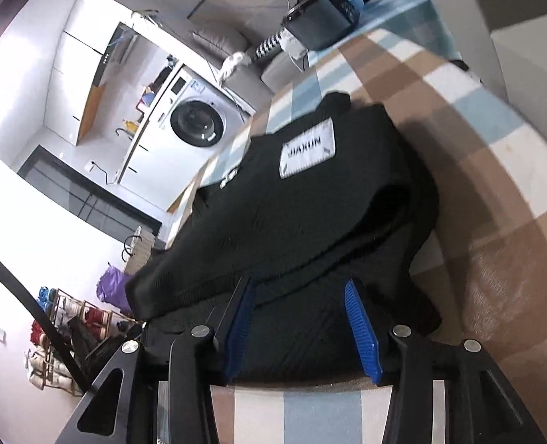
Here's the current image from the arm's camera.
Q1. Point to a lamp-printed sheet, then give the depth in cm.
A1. lamp-printed sheet not found

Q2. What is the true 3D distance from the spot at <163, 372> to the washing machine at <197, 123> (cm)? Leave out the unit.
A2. 237.4

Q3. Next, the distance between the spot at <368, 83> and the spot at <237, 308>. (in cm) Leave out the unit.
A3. 31.9

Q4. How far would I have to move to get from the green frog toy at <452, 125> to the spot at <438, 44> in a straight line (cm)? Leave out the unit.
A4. green frog toy not found

